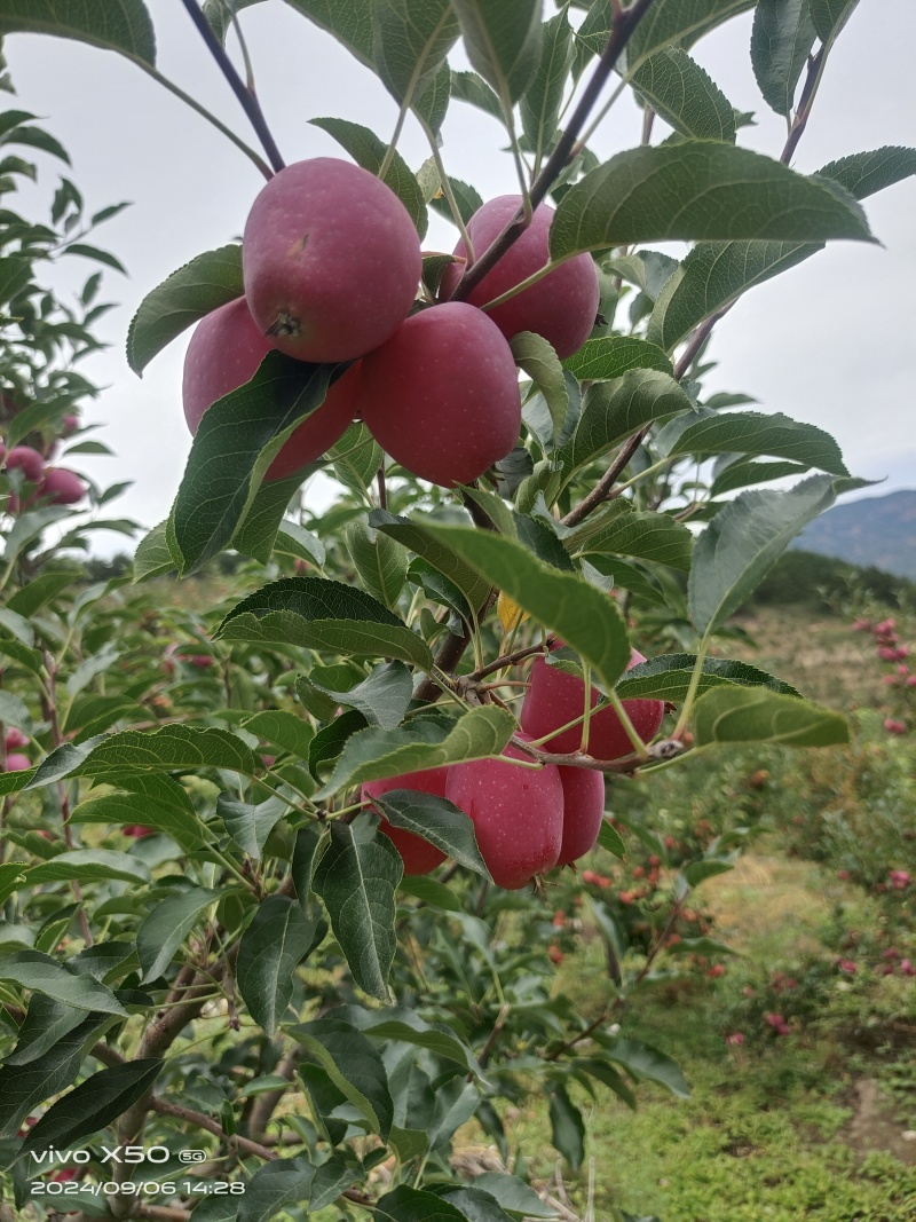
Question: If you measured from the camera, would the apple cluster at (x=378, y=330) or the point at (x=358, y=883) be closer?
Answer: apple cluster at (x=378, y=330)

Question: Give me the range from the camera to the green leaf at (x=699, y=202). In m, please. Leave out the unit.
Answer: 0.271

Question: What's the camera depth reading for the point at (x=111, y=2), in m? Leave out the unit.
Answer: 0.282

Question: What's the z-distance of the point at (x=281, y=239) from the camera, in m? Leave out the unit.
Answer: 0.268

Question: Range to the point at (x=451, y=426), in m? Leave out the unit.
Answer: 0.294

